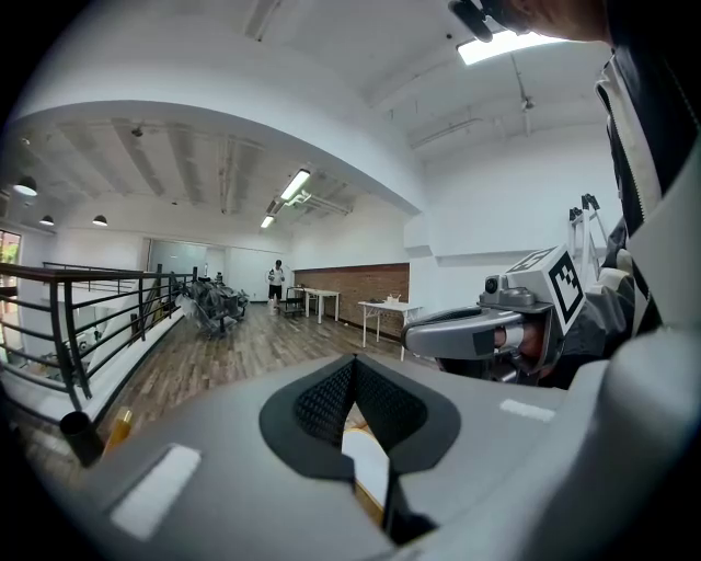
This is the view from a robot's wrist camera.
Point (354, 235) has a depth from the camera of 3.77 m.
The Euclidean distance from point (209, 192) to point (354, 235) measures 4.50 m.
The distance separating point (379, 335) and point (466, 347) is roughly 3.21 m.
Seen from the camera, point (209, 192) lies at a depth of 3.66 m.
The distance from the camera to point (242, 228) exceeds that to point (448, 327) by 4.94 m.
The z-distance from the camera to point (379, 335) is 3.08 m.
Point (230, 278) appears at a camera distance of 4.93 m.
